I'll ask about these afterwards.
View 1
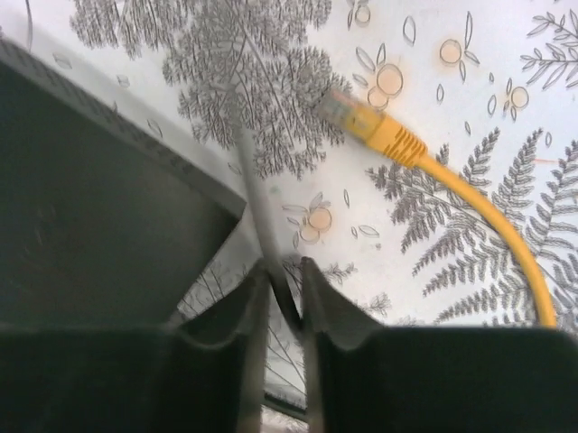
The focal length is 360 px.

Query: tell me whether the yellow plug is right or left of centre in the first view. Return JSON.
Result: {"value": "right"}
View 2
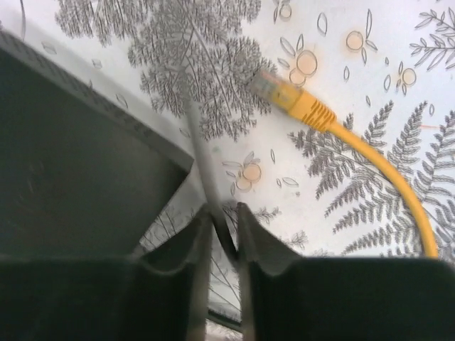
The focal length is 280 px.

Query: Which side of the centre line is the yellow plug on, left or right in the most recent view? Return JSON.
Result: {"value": "right"}
